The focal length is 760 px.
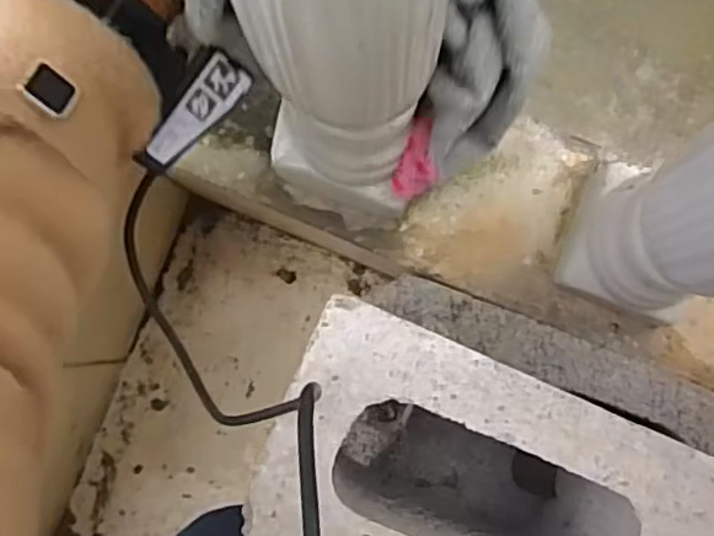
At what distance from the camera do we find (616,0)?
2.45 metres

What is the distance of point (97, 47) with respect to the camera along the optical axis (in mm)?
363

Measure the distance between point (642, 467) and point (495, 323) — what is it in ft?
0.69

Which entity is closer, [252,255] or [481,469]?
[481,469]

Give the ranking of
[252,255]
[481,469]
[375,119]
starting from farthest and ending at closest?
[252,255] > [481,469] > [375,119]

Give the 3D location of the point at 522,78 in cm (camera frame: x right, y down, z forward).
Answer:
(9.6, -10.4, 43.7)

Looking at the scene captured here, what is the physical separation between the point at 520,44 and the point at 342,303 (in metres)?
0.18

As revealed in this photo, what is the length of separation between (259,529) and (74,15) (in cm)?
23.2

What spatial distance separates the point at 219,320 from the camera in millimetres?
730

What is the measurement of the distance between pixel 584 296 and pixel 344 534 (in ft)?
1.01

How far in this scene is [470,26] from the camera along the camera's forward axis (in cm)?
42.5

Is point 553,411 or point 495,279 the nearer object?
point 553,411

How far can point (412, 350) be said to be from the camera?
34.1 centimetres

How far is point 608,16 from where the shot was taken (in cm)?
235.9

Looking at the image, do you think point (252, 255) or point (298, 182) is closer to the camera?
point (298, 182)

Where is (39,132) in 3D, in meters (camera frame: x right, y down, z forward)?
(-0.126, -0.052, 0.344)

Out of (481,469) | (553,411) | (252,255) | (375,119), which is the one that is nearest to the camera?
(553,411)

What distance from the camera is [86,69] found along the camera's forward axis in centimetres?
35.9

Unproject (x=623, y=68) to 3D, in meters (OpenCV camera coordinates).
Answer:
(0.808, -0.587, 2.291)

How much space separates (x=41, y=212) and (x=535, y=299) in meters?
0.34

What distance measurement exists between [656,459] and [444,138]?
0.23 m

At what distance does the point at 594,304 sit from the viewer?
56.5 centimetres

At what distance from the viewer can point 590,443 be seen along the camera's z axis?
1.093 feet
